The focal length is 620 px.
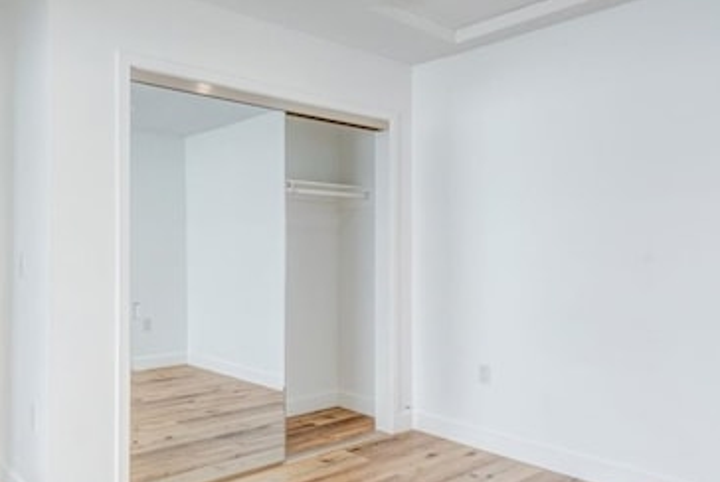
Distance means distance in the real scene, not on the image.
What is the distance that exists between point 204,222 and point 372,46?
5.20 ft

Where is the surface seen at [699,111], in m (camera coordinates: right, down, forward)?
(1.61, -0.62, 3.17)

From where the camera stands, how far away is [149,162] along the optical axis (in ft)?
12.8

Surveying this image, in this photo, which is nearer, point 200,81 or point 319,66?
point 200,81

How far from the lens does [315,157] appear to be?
424cm

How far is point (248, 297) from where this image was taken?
4.08 meters

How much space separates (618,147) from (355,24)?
158 centimetres

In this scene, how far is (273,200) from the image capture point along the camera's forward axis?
156 inches

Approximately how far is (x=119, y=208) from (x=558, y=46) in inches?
102

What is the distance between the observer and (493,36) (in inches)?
152

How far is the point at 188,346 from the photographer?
162 inches

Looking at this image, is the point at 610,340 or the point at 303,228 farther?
the point at 303,228

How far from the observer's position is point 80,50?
2.72 meters

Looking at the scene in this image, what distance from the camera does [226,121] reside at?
3897 millimetres

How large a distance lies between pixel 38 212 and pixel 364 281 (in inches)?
95.4

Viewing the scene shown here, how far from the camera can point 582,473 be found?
348 cm

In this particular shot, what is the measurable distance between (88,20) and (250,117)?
1255 millimetres

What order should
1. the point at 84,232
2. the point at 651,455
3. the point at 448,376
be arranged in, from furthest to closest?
the point at 448,376
the point at 651,455
the point at 84,232

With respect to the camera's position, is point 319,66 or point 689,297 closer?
point 689,297

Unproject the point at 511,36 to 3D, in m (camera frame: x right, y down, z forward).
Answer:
(0.89, -1.22, 3.87)

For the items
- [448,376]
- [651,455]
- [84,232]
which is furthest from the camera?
[448,376]

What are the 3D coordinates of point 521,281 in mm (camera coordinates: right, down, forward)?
(946, 248, 3802)

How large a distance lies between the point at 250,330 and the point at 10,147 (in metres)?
1.85
